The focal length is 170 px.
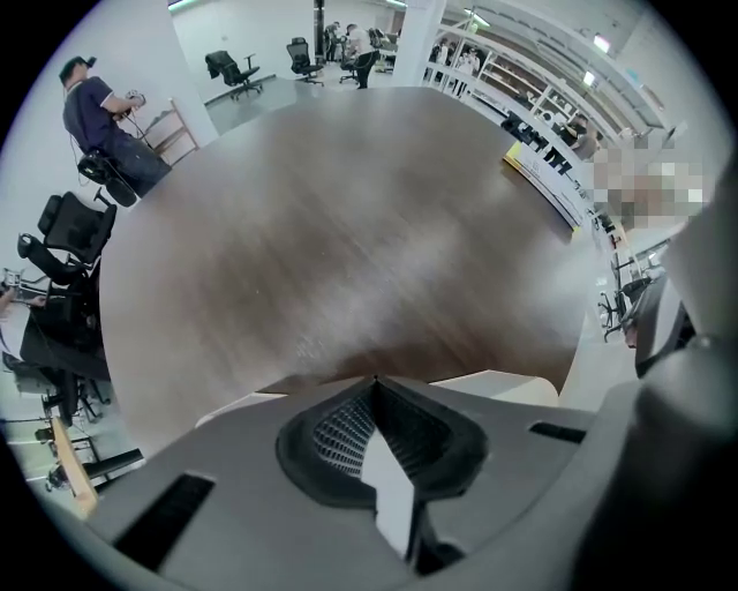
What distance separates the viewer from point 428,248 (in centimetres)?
19.8

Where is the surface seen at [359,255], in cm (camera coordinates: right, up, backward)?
(-1.4, 3.9, -18.5)

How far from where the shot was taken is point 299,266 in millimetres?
175

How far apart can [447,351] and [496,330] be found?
7.3cm

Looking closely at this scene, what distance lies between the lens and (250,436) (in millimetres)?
43

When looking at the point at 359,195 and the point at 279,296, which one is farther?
the point at 359,195

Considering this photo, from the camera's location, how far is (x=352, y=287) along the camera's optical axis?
0.17m

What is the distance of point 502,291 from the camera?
0.20 metres

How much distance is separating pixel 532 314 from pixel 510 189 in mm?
253

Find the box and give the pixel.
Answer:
(507, 387)

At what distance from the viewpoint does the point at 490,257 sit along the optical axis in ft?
0.68

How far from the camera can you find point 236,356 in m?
0.14

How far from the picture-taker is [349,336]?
0.531ft

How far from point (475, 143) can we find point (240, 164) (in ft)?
1.64

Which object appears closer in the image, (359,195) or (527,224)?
(359,195)

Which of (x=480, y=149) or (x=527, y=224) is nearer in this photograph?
(x=527, y=224)

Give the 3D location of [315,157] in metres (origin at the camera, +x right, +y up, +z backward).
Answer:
(-0.089, 0.210, -0.225)

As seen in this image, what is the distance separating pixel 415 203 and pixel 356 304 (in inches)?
6.18
